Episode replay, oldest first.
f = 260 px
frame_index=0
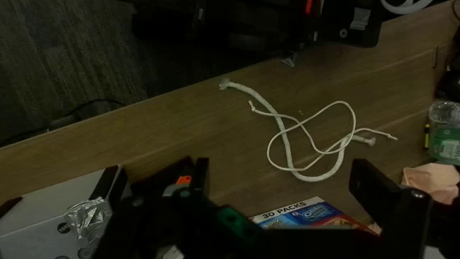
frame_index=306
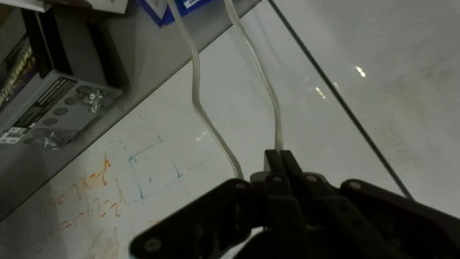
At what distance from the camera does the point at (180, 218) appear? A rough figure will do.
Seen from the camera, the point at (180, 218) lies at a depth of 0.10 m.
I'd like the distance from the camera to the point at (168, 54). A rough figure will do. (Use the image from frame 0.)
From where the picture was taken, the point at (168, 54) is about 1.23 m away.
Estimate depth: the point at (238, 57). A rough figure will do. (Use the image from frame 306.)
From where the picture was taken, the point at (238, 57) is about 0.46 m away.
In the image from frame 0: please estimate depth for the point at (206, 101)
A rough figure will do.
From the lens, the point at (206, 101) is about 0.64 m away.
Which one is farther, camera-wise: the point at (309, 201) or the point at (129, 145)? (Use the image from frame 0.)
From the camera's viewpoint, the farther of the point at (309, 201) and the point at (129, 145) is the point at (309, 201).
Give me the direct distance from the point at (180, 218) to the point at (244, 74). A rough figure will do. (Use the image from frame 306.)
The actual distance between the point at (180, 218) and the point at (244, 74) is close to 0.38 m.
